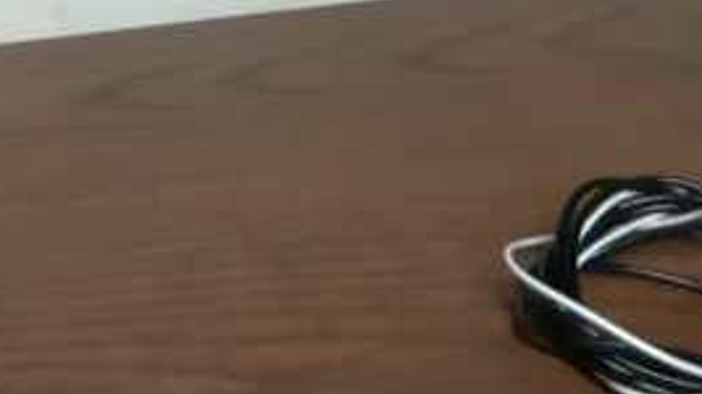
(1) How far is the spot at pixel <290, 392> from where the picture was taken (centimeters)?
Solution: 31.8 centimeters.
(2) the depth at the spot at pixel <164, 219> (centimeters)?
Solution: 40.6 centimeters.
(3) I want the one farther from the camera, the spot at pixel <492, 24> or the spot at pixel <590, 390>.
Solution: The spot at pixel <492, 24>.
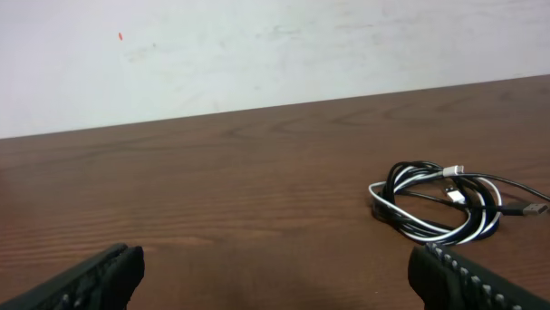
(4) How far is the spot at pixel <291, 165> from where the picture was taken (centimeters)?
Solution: 42.6 centimeters.
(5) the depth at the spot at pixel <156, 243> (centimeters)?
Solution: 32.3 centimeters.
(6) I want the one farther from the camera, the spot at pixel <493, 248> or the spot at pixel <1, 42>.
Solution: The spot at pixel <1, 42>.
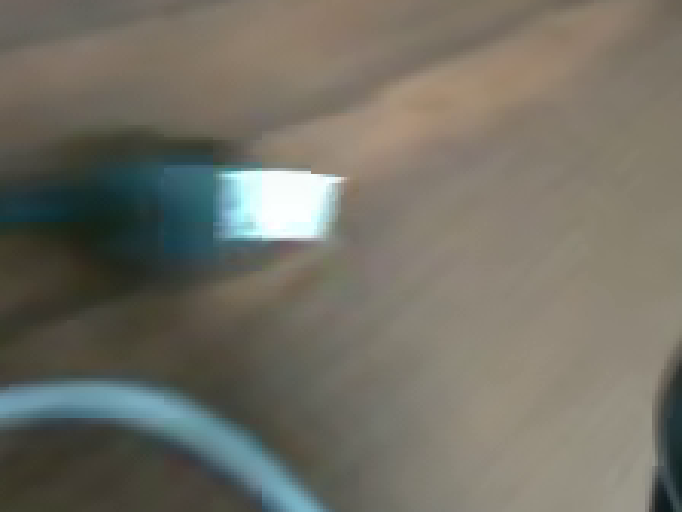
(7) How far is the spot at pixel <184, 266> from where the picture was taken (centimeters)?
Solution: 16.7 centimeters.
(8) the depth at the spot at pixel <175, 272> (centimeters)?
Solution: 16.6 centimeters.
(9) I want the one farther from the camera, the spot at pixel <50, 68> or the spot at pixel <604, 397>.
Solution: The spot at pixel <604, 397>.
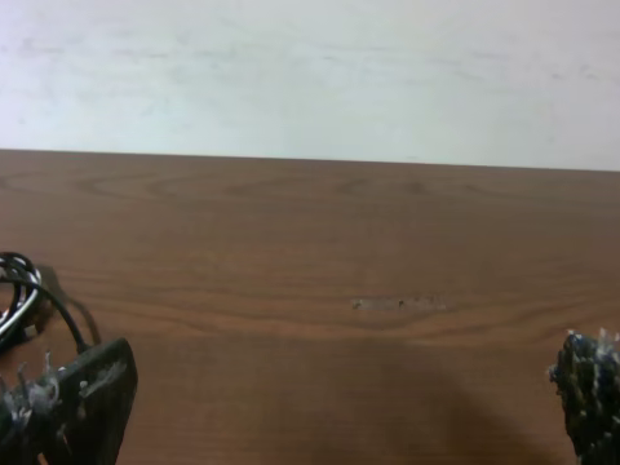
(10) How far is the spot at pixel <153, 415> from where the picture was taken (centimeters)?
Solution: 27.5 centimeters.
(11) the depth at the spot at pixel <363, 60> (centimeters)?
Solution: 53.4 centimeters.
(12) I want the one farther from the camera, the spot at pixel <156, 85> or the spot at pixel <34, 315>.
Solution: The spot at pixel <156, 85>.
